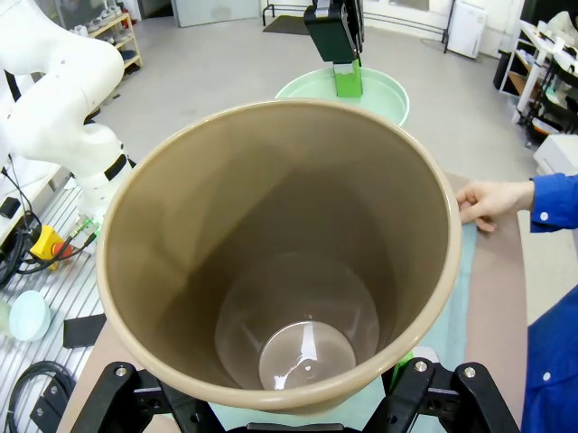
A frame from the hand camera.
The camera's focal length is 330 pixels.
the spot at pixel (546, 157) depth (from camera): 5.5 ft
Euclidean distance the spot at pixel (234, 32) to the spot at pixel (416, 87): 6.9 ft
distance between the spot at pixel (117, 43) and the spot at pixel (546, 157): 11.8 ft
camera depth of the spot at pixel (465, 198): 1.6 ft
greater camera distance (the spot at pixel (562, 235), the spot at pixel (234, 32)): the spot at pixel (234, 32)
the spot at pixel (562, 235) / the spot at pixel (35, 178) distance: 8.3 ft
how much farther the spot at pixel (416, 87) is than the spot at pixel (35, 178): 5.6 ft
